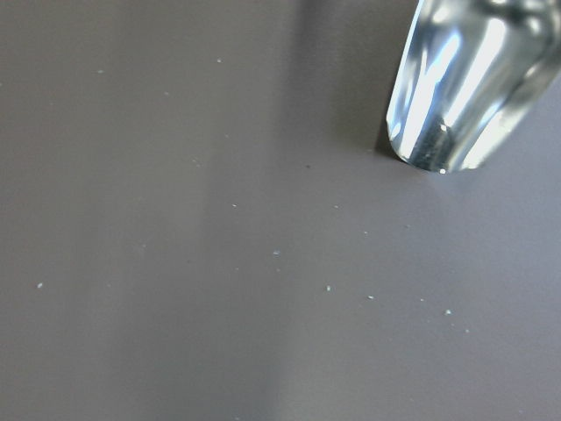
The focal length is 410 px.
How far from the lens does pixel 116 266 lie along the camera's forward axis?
11.02 inches

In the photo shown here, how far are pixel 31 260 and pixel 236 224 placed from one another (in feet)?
0.476

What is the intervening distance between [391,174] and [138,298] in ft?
0.633

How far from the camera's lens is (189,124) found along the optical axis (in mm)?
282

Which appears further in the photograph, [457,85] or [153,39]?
[153,39]

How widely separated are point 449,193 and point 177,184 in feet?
0.613

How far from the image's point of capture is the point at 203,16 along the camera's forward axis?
0.285 m

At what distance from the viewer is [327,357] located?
0.274m

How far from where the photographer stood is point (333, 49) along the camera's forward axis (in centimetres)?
28.2

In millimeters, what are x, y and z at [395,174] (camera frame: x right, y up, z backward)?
(78, 24, -278)

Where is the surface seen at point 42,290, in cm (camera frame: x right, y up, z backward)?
(-16.6, -5.6, -28.0)

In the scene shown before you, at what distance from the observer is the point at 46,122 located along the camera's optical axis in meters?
0.285

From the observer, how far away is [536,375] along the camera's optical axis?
0.271 meters

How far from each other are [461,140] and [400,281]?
101 millimetres

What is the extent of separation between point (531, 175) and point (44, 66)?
13.69 inches

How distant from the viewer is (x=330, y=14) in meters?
0.283

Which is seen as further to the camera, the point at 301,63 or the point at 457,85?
the point at 301,63

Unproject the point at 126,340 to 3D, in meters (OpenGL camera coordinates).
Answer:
(-0.106, -0.090, -0.278)

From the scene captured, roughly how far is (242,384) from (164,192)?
0.465 ft

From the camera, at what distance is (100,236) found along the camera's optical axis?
0.281 m
